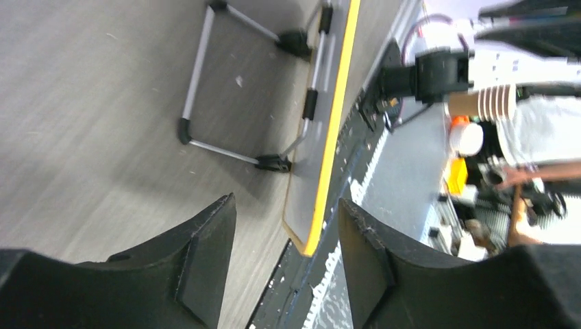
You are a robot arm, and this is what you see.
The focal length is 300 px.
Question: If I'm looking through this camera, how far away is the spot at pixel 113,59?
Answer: Somewhere near 24.2 cm.

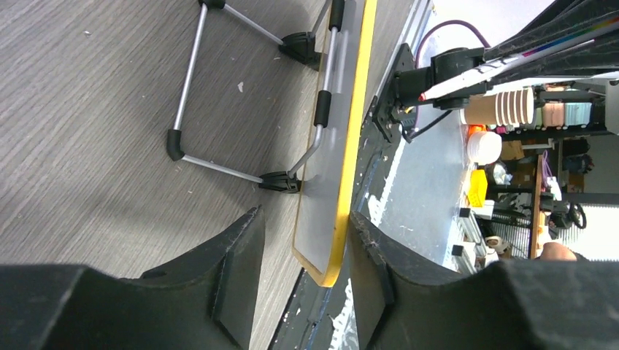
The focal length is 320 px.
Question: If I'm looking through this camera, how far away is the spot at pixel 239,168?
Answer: Somewhere near 31.3 cm.

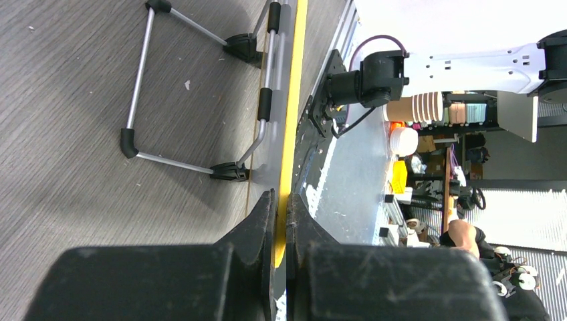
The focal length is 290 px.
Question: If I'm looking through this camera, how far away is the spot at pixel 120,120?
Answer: Somewhere near 24.8 cm.

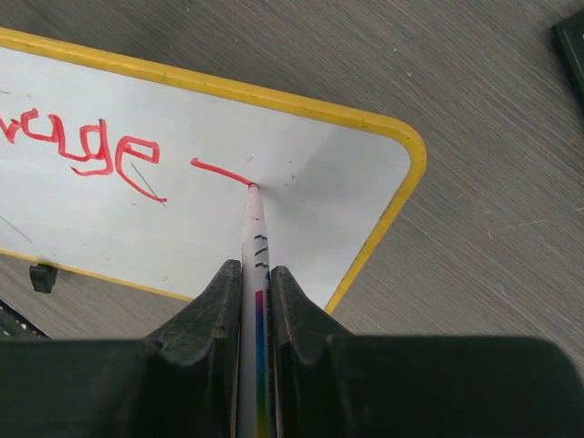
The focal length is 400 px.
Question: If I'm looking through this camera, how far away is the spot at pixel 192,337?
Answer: Somewhere near 7.8 cm.

